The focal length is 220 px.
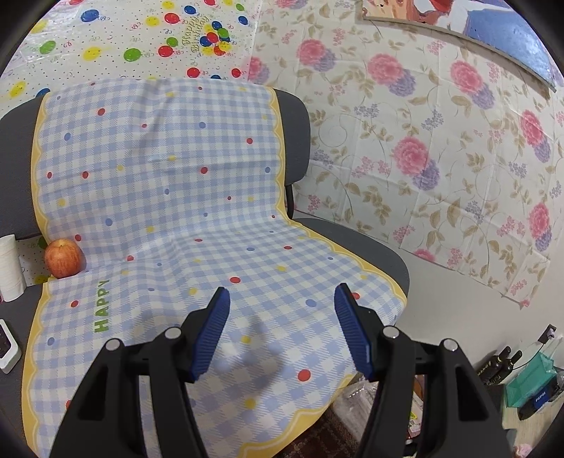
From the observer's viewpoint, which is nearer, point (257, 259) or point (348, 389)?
point (348, 389)

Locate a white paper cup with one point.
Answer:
(9,268)

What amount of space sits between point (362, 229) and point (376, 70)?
50.6 centimetres

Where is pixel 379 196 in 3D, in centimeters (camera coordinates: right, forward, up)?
(29.2, 59.2, 12.3)

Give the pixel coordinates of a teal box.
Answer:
(529,379)

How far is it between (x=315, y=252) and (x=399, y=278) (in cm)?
17.1

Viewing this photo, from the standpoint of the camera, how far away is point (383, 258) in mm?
404

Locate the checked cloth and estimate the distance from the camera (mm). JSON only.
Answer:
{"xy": [169, 197], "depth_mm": 385}

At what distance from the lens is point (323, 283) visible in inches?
12.87

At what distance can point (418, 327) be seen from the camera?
0.630 metres

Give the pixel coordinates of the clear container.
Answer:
(356,395)

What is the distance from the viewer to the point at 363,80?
19.07 inches

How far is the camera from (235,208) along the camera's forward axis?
1.626 feet

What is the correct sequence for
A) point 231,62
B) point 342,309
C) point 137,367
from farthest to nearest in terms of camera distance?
point 231,62
point 342,309
point 137,367

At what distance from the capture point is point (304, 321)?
0.250 meters

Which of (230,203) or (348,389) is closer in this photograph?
(348,389)

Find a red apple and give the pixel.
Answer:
[63,258]

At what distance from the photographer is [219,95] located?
0.396 meters

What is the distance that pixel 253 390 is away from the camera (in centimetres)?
17.7

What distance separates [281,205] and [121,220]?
38.8 centimetres

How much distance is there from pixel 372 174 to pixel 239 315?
0.543 meters

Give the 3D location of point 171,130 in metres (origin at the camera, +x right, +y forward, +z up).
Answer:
(-0.211, 0.343, 0.208)
